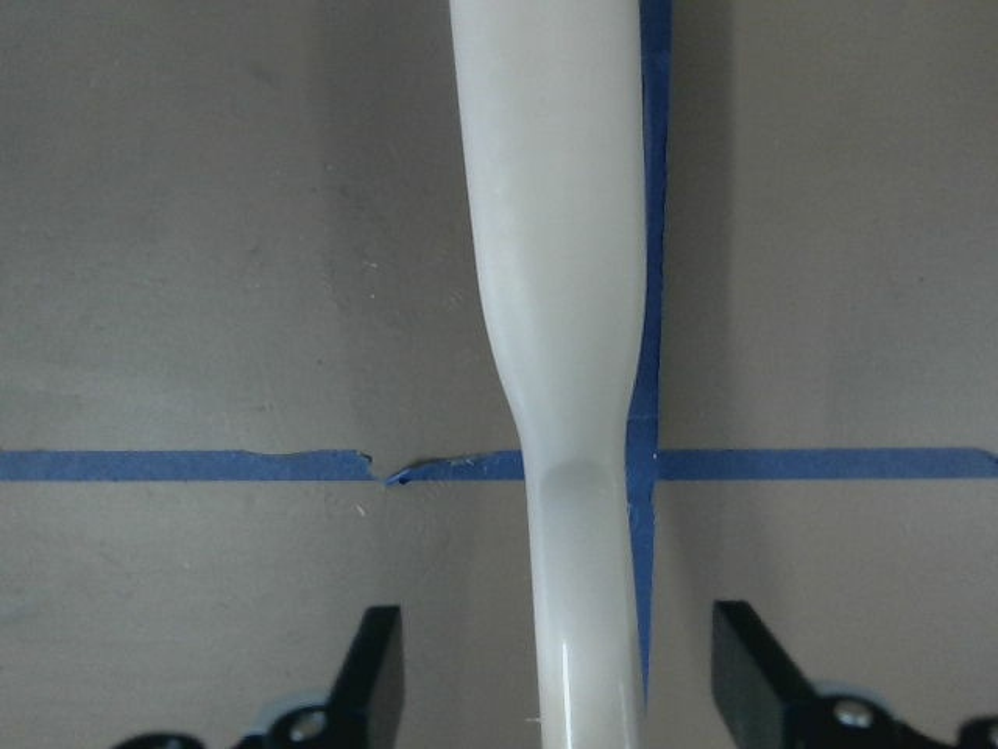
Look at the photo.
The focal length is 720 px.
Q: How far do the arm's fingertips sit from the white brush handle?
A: 12 cm.
